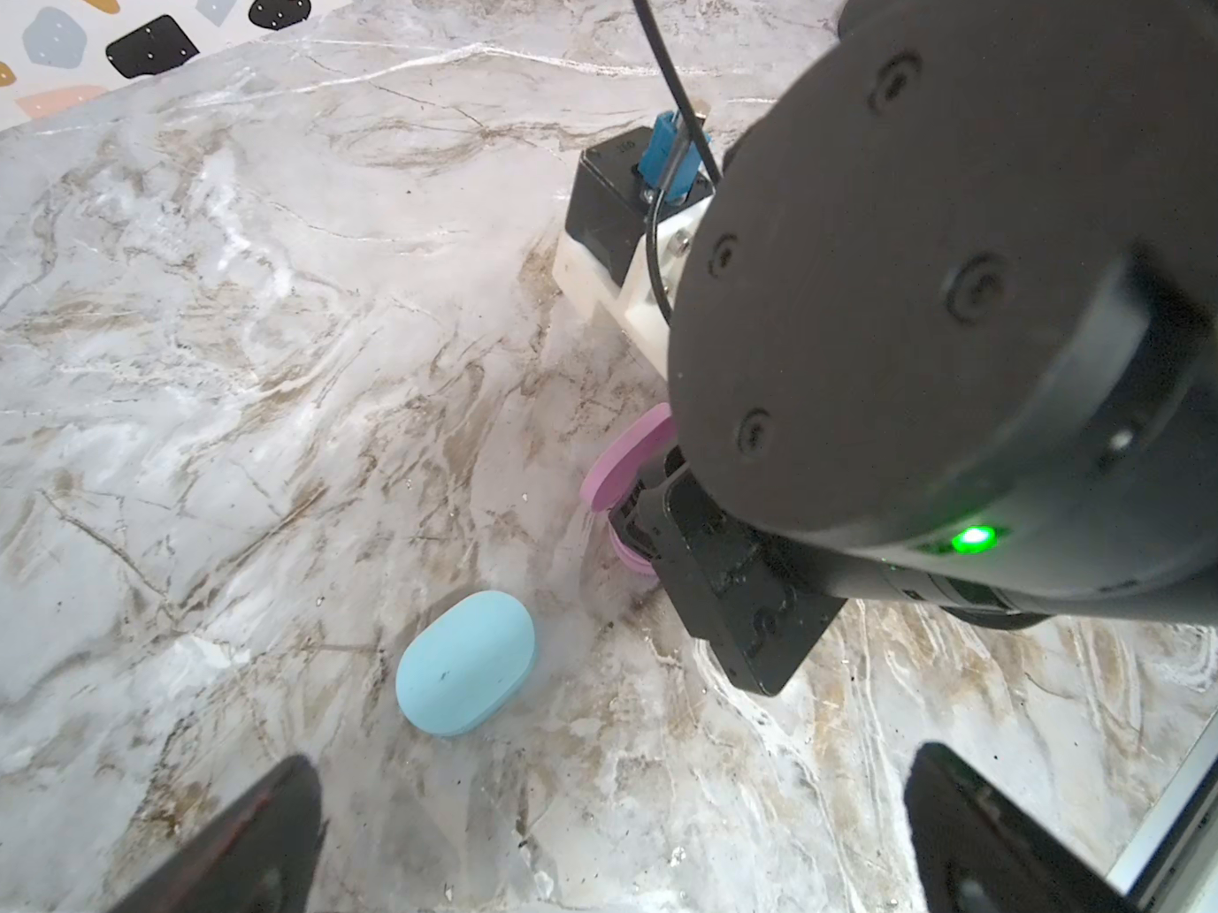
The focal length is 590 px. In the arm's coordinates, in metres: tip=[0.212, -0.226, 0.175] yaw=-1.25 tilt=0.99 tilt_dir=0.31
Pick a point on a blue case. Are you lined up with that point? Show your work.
Blue case: at (465, 662)
Where the gripper would land, going straight down: (594, 811)
Offset right in the image: about -0.053 m
Offset up in the image: about 0.048 m
Image right, in the arm's axes = (cos(yaw), sin(yaw)) = (cos(-1.25), sin(-1.25)) = (0.315, -0.949)
Image up, in the arm's axes = (-sin(yaw), cos(yaw)) = (0.949, 0.315)
Move = offset right * image right + offset up * image up = -0.053 * (0.315, -0.949) + 0.048 * (0.949, 0.315) = (0.029, 0.065) m
New position = tip + move = (0.212, -0.226) + (0.029, 0.065) = (0.241, -0.161) m
Distance to move = sqrt(0.029^2 + 0.065^2) = 0.071 m
Lined up (within 0.02 m)? 0.071 >= 0.02, so no
